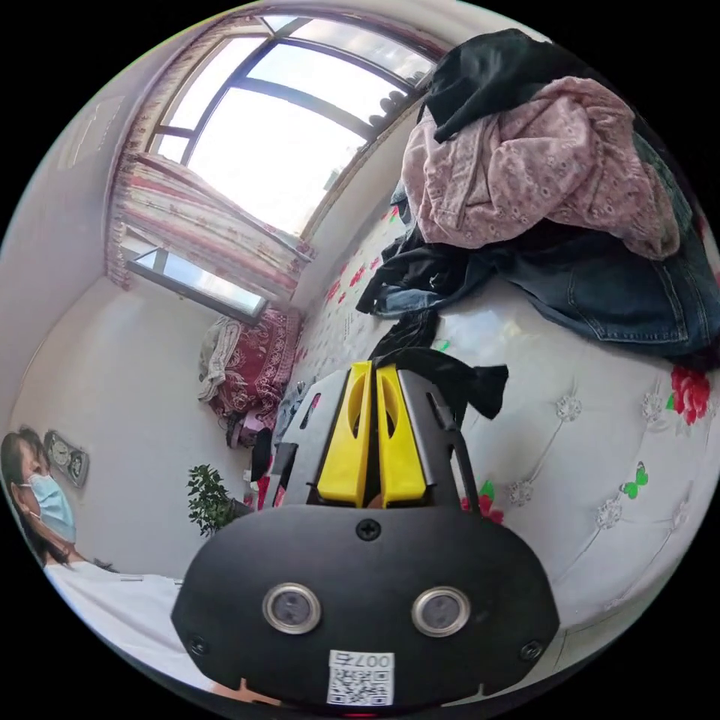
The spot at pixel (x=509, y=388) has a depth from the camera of 26.0 cm.
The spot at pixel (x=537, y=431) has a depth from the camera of 20.3 cm.
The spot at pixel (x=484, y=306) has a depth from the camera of 35.2 cm.
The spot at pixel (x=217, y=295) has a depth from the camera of 154.7 cm.
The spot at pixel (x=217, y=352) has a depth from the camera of 140.3 cm.
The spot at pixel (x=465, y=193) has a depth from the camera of 22.1 cm.
